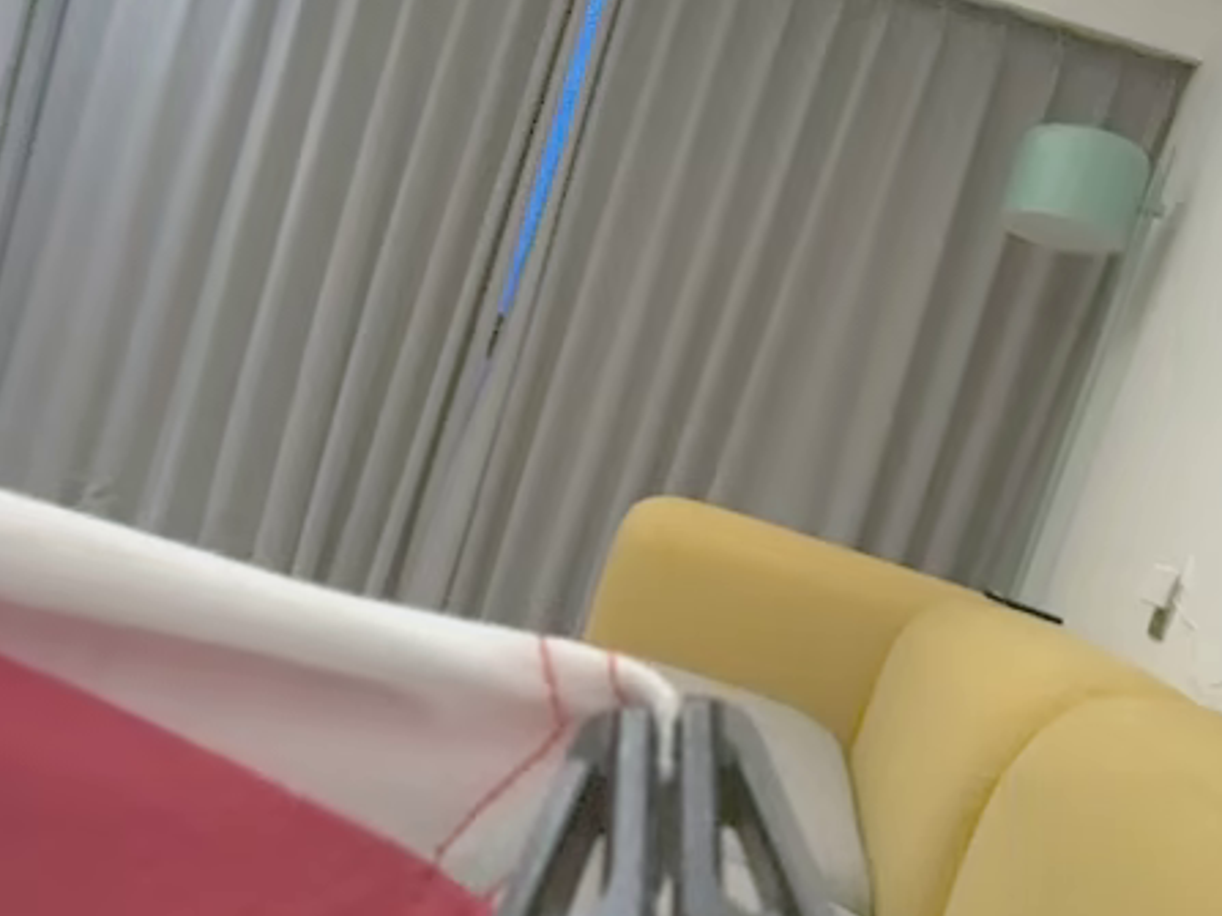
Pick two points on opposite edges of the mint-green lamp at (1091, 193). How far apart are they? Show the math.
True span: about 28.1 cm
Edges: (1012, 169), (1143, 210)
Span in pixels = sqrt((1143 - 1012)^2 + (210 - 169)^2) = 137 px
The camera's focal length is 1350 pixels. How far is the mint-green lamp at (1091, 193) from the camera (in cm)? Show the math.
Distance = focal length * true span / span in pixels = 1350 * 28.1 / 137 = 276.9 cm
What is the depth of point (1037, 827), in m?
1.195
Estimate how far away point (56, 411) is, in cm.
359.7
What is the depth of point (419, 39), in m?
3.446
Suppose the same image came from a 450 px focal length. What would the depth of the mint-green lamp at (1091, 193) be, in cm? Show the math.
Distance = focal length * true span / span in pixels = 450 * 28.1 / 137 = 92.3 cm
